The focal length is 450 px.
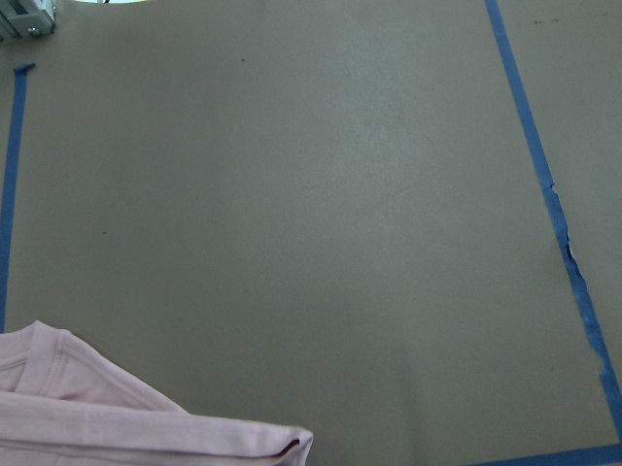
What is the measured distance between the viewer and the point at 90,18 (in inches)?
15.47

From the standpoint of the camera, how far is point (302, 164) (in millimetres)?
341

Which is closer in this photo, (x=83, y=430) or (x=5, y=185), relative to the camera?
(x=83, y=430)

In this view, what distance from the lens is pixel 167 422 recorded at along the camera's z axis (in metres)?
0.284

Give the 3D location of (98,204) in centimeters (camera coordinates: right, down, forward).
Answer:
(-15.9, -2.0, 33.5)

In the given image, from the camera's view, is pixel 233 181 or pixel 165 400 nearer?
pixel 165 400

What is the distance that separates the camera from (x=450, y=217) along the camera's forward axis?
1.059 feet

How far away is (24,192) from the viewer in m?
0.340

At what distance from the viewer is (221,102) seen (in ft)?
1.185

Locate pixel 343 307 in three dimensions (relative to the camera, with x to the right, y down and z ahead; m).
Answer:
(0.021, 0.051, 0.305)

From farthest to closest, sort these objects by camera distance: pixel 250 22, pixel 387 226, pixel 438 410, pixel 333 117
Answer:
pixel 250 22 > pixel 333 117 > pixel 387 226 > pixel 438 410

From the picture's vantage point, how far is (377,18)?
1.256 ft

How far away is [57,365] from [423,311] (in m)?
0.246

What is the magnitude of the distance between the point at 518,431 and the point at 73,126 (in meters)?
0.388

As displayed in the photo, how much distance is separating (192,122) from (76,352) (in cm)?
18.8

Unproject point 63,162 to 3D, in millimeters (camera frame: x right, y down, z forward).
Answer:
(-192, -53, 347)

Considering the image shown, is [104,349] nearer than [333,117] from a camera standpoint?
Yes

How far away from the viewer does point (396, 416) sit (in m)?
0.281

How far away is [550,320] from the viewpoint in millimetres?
297

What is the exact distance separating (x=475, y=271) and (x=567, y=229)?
7.3 centimetres

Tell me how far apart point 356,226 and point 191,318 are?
0.429ft

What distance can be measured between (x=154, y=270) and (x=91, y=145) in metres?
0.118

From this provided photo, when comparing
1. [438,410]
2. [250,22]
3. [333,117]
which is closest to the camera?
[438,410]
